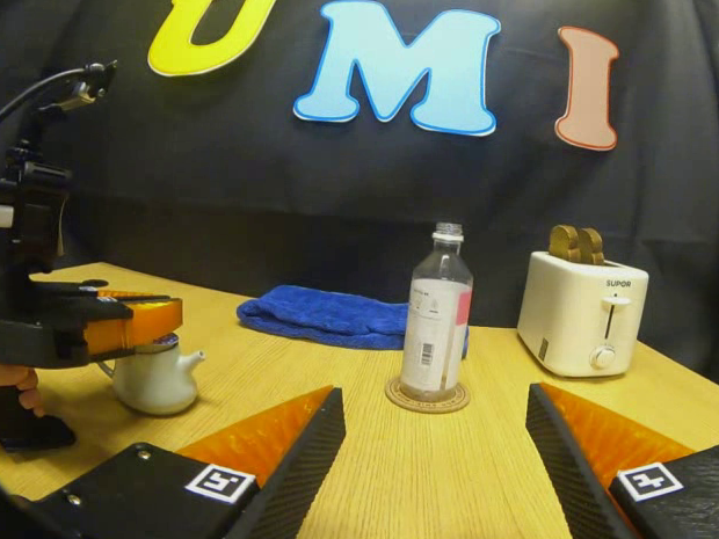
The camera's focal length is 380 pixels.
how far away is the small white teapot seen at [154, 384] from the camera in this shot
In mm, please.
about 260 millimetres
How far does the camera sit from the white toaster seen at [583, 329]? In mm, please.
about 369 millimetres
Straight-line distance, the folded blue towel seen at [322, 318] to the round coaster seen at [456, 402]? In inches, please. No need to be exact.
about 9 inches
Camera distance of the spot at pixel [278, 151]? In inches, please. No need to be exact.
about 24 inches
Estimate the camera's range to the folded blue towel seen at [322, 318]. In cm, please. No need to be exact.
about 51 centimetres
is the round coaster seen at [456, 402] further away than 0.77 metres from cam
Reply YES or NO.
NO
